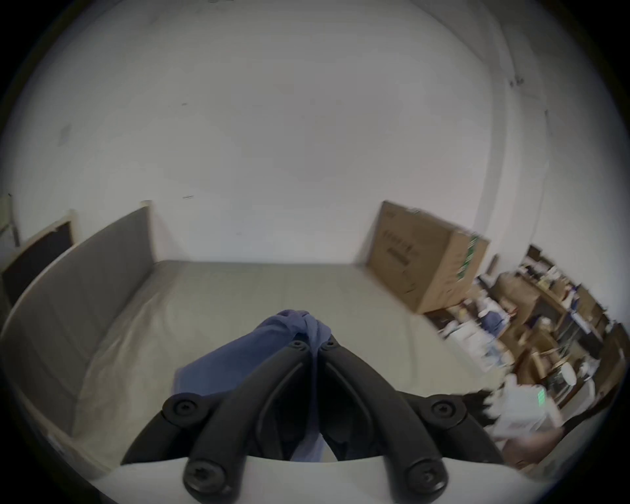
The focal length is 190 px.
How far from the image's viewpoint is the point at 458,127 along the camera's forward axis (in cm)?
107.5

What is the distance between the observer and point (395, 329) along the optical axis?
77.7 centimetres

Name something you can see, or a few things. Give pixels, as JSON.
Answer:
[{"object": "cloth", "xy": [269, 340]}]

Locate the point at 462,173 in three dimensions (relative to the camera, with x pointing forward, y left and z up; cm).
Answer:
(129.4, -138.3, 74.8)

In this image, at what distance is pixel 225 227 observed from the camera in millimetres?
1016

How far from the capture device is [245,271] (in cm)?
104.0

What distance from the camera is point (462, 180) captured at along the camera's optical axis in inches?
52.31

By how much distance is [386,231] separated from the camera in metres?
1.21

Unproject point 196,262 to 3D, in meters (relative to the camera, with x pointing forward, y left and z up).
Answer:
(1.018, 0.746, -0.064)

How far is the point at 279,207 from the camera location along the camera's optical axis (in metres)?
1.06

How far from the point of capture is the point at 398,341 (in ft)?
2.32

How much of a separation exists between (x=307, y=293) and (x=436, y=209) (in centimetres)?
131.7

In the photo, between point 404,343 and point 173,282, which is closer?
point 404,343

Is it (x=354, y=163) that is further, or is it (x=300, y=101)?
(x=354, y=163)

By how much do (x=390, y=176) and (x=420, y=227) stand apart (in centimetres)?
46.6

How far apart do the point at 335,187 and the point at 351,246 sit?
43.5 cm

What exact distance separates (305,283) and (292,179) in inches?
23.63

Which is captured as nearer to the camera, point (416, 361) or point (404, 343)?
point (416, 361)
